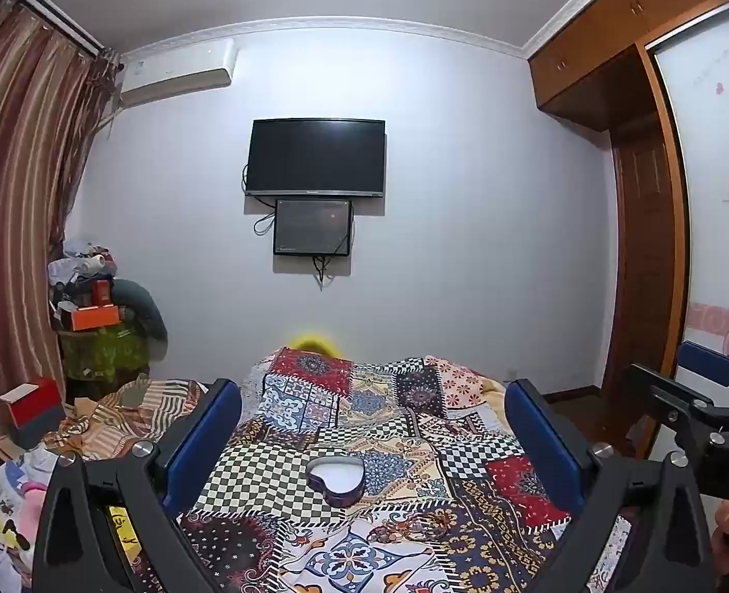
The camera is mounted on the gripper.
Q1. How far are the TV @ [316, 158] and the spot at pixel [270, 250] from each other (meters)?
A1. 0.54

Q2. How far is the spot at pixel [564, 308] from me, looking through this camera (meters)?
A2. 1.82

Q3. In this photo, does the purple heart-shaped box @ [335, 478] lie less than 0.3 metres from the point the shot was taken from?
A3. no

Q4. depth from camera for the stand @ [106, 355]
In meters, please.
A4. 1.19

Q5. Please tell me the depth of the patchwork quilt @ [501, 480] as seen from the camera. In meters, please.
A5. 0.45

Q6. Guess how far the TV @ [316, 158] is from the lens. In meters, please.
A6. 1.53

Q7. Depth of the spot at pixel [638, 288] from the viewer (meters)?
A7. 1.54

Q8. Camera-to-spot at pixel [209, 92] range (meters)?
A8. 1.49

